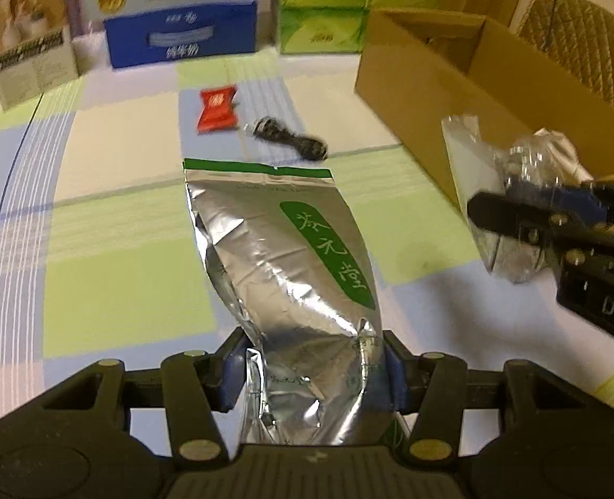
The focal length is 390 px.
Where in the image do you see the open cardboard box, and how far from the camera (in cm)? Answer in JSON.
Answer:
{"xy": [430, 79], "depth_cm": 36.5}

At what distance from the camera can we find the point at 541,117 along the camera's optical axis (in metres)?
0.457

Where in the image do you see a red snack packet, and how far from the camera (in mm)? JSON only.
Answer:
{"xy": [215, 109], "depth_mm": 430}

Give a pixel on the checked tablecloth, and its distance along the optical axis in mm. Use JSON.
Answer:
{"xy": [119, 275], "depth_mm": 311}

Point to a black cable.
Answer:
[290, 140]

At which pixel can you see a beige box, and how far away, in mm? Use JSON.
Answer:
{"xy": [29, 37], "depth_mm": 384}

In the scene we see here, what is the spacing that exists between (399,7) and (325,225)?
55.0 centimetres

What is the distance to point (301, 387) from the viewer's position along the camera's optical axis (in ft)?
0.410

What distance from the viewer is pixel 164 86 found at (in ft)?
1.599

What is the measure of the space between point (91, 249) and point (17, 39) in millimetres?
352

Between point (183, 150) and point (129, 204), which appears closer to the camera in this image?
point (129, 204)

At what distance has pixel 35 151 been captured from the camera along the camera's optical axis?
0.391m

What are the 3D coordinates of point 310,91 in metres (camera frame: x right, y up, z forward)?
(0.004, 0.217, 0.510)

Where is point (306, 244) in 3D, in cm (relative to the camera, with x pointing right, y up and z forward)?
(0.0, 0.2, 14.6)

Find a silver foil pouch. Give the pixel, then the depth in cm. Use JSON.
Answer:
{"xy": [288, 269], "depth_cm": 13.7}

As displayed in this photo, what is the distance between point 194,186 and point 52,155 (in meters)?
0.360

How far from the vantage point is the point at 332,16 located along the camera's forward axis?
0.530 metres

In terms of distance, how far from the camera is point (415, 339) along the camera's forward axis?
303 millimetres

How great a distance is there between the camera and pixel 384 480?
54mm

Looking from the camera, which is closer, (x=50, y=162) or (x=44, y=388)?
(x=44, y=388)

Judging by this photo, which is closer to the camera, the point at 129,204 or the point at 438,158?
the point at 129,204

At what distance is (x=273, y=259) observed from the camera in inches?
5.48

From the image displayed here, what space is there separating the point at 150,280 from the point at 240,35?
41.4 cm
